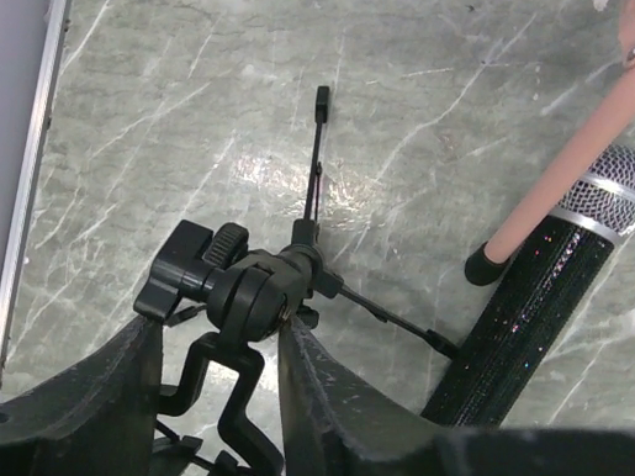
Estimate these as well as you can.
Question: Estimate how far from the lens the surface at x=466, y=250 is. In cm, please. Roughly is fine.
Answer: Depth: 34 centimetres.

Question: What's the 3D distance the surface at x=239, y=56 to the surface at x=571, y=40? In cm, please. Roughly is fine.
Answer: Somewhere around 20 centimetres.

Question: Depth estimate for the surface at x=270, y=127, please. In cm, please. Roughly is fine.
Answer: The surface at x=270, y=127 sits about 34 centimetres away.

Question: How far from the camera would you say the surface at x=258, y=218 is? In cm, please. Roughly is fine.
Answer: Close to 35 centimetres.

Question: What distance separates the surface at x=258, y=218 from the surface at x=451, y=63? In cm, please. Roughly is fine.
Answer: roughly 15 centimetres

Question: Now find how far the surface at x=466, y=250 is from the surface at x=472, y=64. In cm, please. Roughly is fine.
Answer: roughly 11 centimetres

